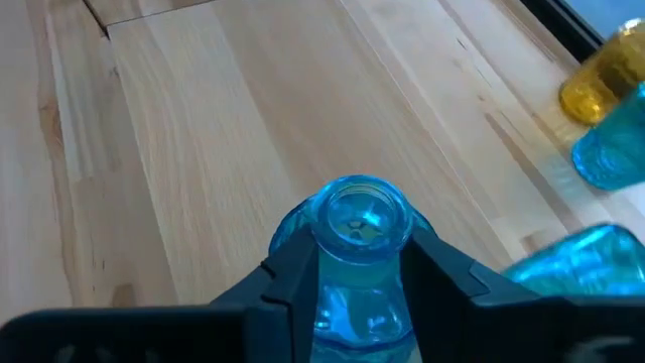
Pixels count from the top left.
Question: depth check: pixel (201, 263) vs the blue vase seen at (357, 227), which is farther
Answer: Pixel (201, 263)

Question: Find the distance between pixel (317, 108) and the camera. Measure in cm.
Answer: 28.0 centimetres

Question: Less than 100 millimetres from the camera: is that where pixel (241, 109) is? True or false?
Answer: False

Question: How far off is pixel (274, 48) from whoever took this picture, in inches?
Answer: 11.8 inches

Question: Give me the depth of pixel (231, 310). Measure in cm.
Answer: 3.7 centimetres

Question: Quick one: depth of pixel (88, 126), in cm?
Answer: 25.9 centimetres

